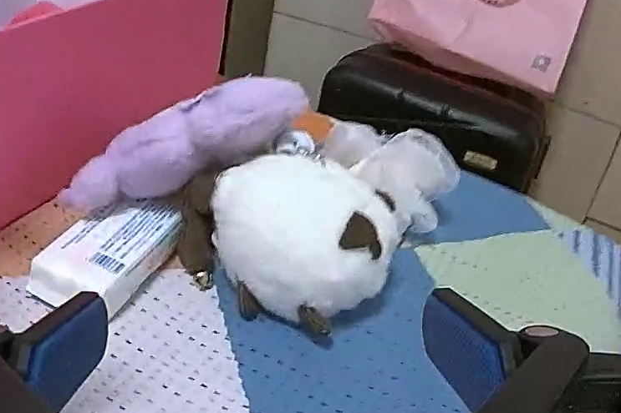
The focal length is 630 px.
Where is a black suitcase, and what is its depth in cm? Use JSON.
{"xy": [493, 128], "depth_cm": 86.2}
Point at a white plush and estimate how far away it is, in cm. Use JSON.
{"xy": [280, 210], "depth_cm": 26.9}
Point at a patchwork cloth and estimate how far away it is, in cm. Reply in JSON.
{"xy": [191, 387], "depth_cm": 24.6}
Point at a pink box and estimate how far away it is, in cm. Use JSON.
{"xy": [80, 29], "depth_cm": 30.4}
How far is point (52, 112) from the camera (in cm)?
30.9
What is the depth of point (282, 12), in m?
1.181
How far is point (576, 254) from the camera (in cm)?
36.9
